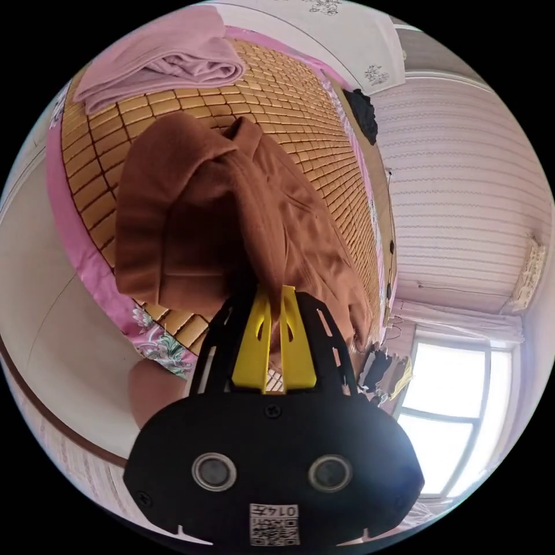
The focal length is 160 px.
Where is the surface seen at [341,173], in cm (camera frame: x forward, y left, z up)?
(45.5, -21.0, 37.5)

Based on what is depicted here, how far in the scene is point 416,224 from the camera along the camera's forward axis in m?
1.44

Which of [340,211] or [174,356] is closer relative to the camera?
[174,356]

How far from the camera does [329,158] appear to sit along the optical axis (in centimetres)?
39.1

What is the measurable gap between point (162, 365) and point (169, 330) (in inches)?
3.07

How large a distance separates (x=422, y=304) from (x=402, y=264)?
749 millimetres

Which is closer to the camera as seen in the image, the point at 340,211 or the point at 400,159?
the point at 340,211

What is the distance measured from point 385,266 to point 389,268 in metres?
0.29

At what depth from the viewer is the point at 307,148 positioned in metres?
0.31

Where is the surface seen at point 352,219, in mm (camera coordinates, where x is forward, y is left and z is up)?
(521, -257, 228)

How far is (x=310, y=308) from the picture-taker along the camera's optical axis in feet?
0.32

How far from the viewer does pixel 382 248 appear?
102.2cm

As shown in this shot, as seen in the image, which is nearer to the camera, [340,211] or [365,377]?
[340,211]

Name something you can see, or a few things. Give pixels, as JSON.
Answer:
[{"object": "bamboo mat", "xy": [301, 110]}, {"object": "brown pants", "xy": [219, 213]}, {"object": "pink folded cloth", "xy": [167, 55]}]

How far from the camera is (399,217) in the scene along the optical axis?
1.53 metres

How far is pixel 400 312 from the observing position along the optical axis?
2.03m

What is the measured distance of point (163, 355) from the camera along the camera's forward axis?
0.17m

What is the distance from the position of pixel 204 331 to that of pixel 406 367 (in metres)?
1.13
